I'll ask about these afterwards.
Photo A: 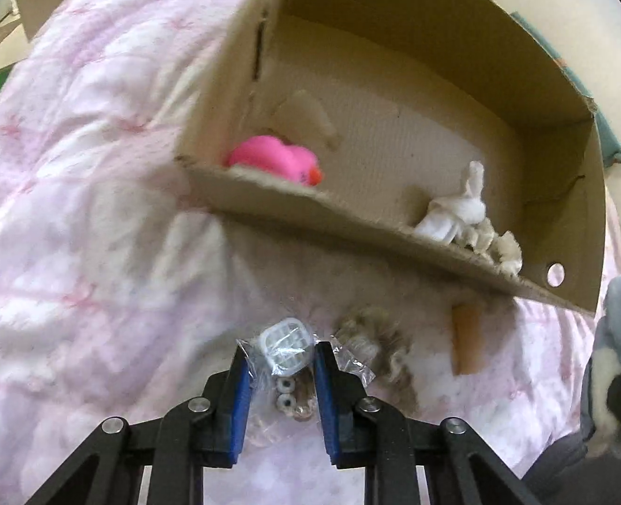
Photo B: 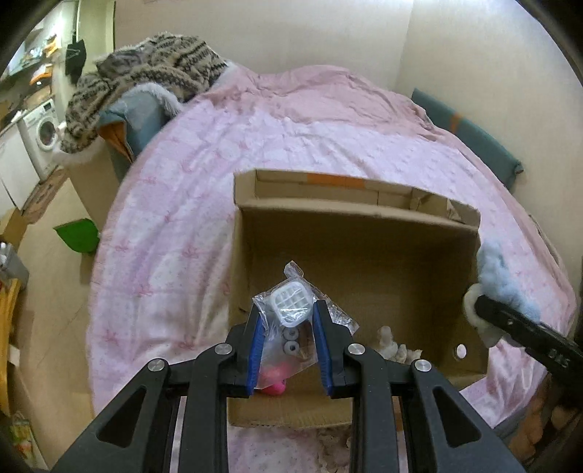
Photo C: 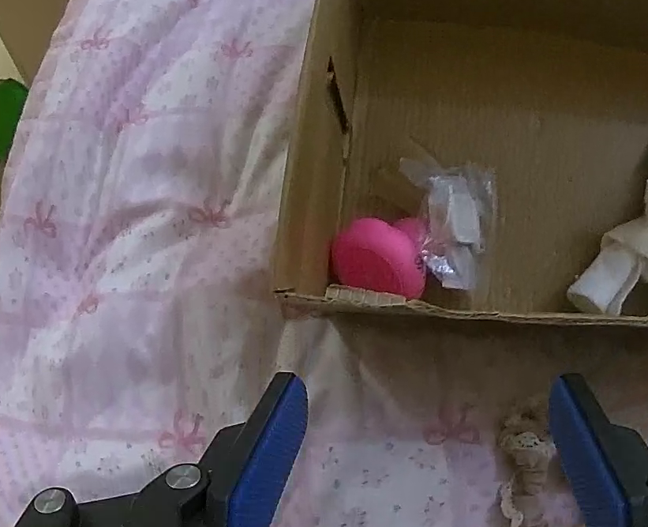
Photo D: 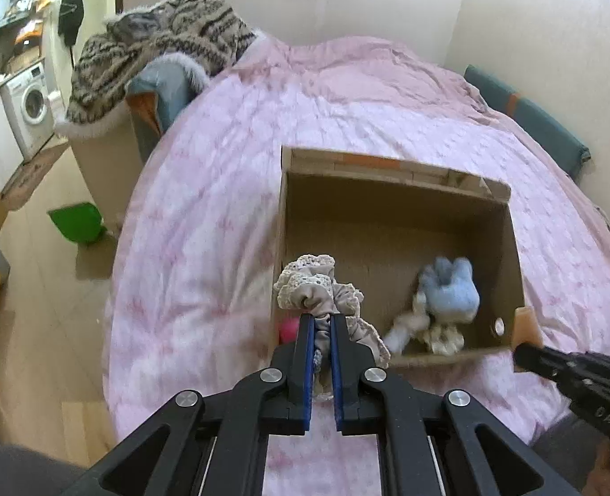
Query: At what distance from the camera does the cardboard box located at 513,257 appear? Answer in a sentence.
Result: In this image, the depth of the cardboard box located at 513,257 is roughly 26.0 centimeters.
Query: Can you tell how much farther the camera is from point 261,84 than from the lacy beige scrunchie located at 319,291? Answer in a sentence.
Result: The offset in depth of point 261,84 relative to the lacy beige scrunchie located at 319,291 is 69.0 centimeters.
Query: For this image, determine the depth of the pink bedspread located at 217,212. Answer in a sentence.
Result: The camera is separated from the pink bedspread located at 217,212 by 40.4 centimeters.
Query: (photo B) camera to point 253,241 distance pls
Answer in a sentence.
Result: In camera coordinates, point 253,241 has a depth of 25.3 centimeters.
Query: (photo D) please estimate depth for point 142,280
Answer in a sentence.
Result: The camera's distance to point 142,280 comes out to 31.6 centimeters.
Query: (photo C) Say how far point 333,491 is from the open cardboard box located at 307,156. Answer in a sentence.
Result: The 3D distance between point 333,491 and the open cardboard box located at 307,156 comes to 13.5 centimeters.
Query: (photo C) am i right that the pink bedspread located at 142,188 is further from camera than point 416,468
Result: yes
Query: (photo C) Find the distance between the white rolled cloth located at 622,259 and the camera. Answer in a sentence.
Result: The white rolled cloth located at 622,259 sits 20.4 centimeters from the camera.
